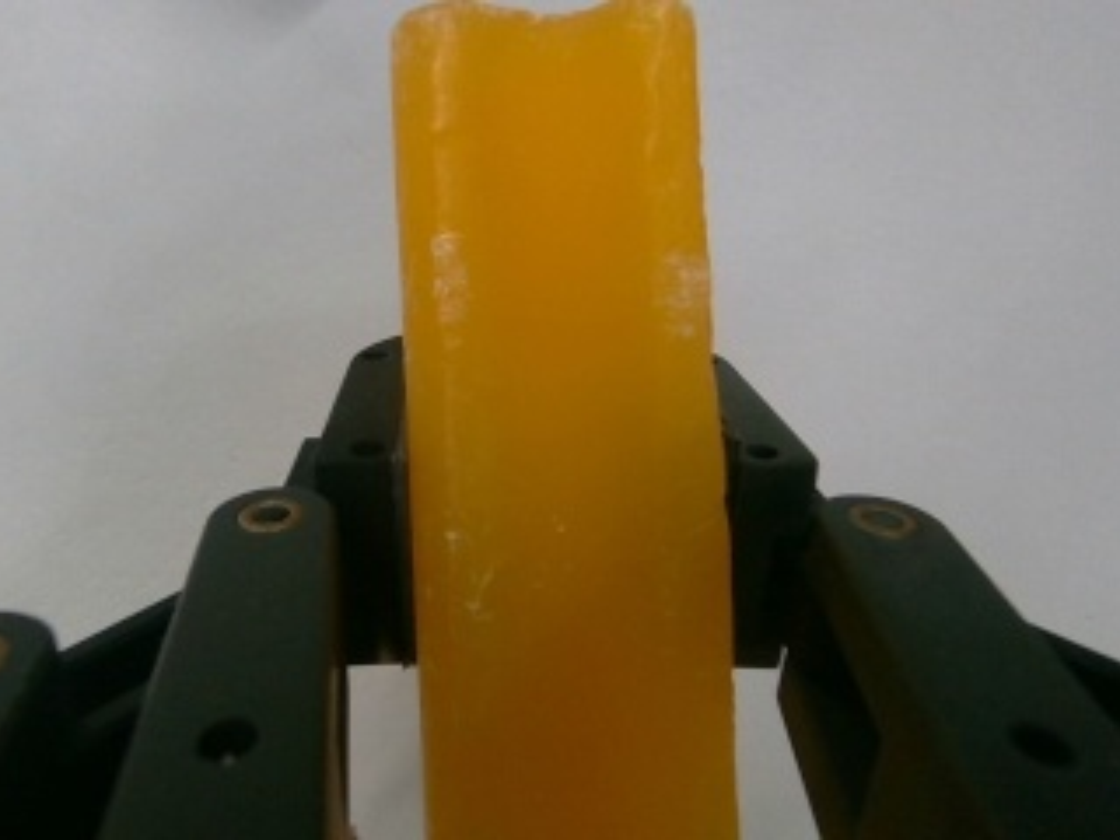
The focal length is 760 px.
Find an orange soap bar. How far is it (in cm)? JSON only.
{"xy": [561, 418], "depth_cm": 7.8}
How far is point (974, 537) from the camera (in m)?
0.172
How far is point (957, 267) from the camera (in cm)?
18.4
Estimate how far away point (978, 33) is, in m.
0.197
